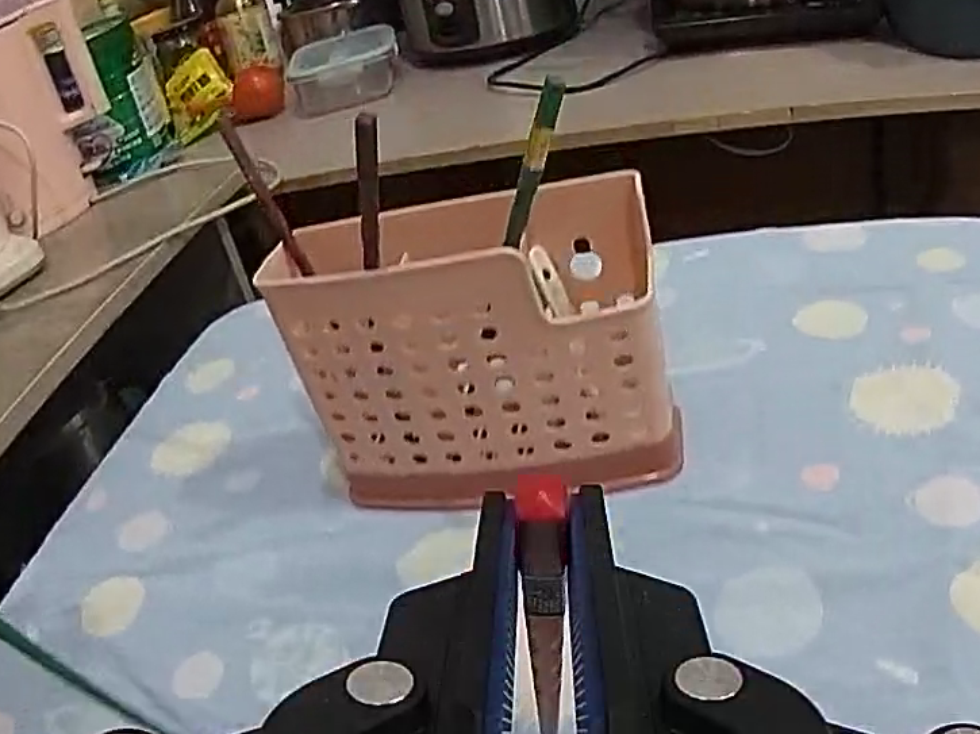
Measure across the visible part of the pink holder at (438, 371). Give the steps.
Real size ≈ 18.1 cm
Edge pixels: (302, 380), (659, 323)
Size in the image = √((659 - 302)² + (380 - 323)²) = 362 px
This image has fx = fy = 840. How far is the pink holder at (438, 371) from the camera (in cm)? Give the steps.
Distance = focal length × real size / size in the image = 840 × 18.1 / 362 = 42.0 cm
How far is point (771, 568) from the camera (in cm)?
35.6
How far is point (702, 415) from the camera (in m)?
0.459
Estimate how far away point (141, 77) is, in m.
0.956
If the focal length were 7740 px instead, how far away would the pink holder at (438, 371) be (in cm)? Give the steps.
Distance = focal length × real size / size in the image = 7740 × 18.1 / 362 = 387.0 cm
